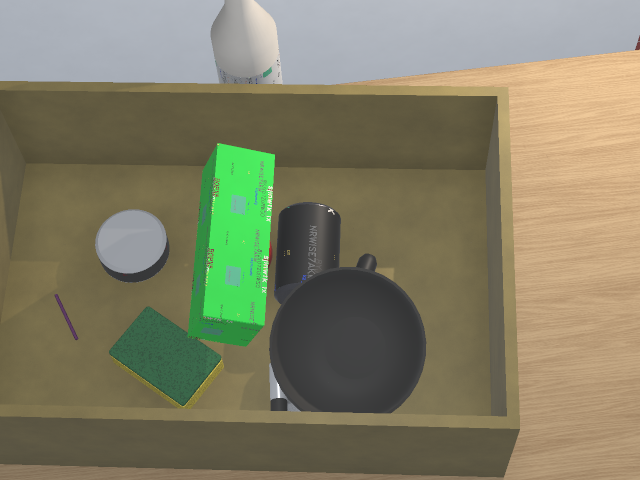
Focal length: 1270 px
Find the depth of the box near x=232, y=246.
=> It's about 4.5 ft away.
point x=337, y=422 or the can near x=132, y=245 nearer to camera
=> Point x=337, y=422 is closer to the camera.
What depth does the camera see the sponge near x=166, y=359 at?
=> Its depth is about 4.7 ft.
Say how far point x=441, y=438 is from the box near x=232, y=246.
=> Best guess: 1.0 ft.
